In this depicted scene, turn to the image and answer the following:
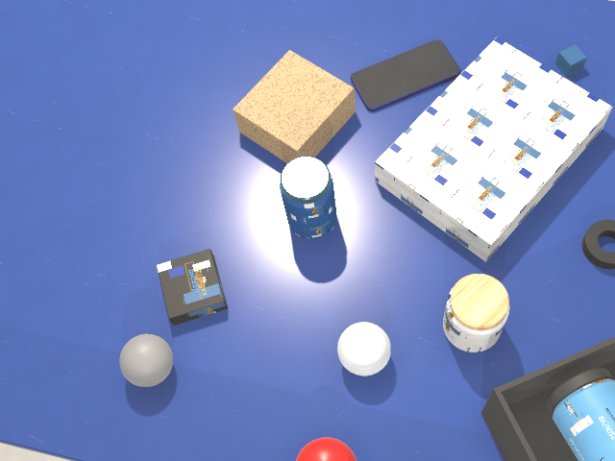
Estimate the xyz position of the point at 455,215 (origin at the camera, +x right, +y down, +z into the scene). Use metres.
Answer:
(0.194, -0.019, 1.008)

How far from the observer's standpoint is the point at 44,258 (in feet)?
3.60

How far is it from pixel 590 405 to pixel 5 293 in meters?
0.77

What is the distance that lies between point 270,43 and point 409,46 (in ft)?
0.72

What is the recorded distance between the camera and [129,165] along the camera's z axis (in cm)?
115.1

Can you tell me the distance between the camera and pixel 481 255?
1.03 m

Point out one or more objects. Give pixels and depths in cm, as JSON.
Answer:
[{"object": "ball", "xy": [146, 360], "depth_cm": 95.0}]

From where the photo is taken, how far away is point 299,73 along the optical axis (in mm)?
1122

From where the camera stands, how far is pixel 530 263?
1.03 meters

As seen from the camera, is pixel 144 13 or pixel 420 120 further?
pixel 144 13

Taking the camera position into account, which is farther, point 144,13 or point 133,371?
point 144,13

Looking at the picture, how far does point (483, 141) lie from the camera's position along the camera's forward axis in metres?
1.05

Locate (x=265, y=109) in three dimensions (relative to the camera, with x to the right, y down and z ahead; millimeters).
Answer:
(-60, -172, 1100)

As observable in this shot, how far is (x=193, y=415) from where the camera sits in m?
0.98

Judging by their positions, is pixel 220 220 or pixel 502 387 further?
pixel 220 220

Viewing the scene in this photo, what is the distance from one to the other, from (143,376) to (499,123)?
1.904 ft

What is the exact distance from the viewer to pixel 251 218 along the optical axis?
109.5cm

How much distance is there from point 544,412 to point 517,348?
86 millimetres
